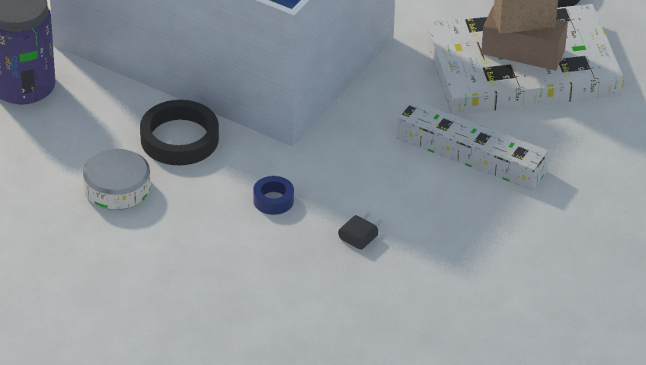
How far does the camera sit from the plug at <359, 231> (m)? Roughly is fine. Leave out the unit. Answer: 3.4
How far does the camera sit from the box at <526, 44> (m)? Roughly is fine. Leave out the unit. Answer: 3.6
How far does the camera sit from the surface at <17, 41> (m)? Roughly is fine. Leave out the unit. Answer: 3.5
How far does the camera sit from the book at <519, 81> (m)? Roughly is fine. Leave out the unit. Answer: 3.6
